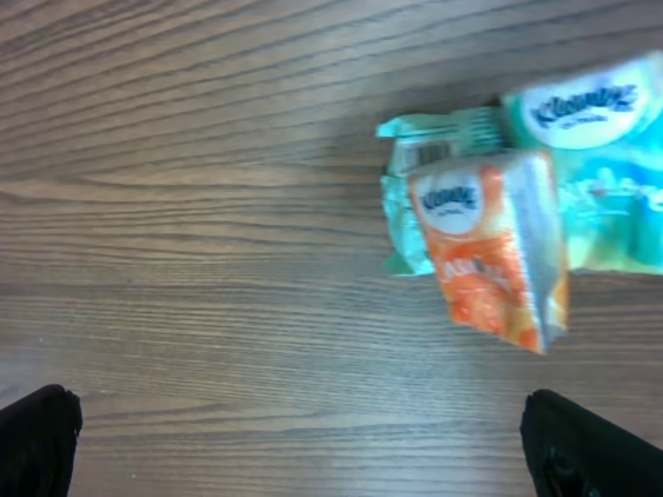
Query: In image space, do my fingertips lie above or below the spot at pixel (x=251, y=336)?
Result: In the shot, the fingertips are below the spot at pixel (x=251, y=336).
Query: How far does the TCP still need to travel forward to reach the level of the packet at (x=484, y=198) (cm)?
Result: Looks like 7.6 centimeters.
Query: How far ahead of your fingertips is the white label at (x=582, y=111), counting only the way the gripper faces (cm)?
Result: 7.9 centimeters along the approach axis.
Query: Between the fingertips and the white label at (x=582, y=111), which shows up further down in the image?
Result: In the image, the fingertips appear further down.
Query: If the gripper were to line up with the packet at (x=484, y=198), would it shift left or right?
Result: It's right for the packet at (x=484, y=198).
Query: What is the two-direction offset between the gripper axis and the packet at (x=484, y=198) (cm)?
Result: Move 6.0 centimeters right and 2.2 centimeters up.
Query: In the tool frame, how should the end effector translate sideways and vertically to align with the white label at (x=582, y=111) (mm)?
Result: Go 89 millimeters right and 51 millimeters up.
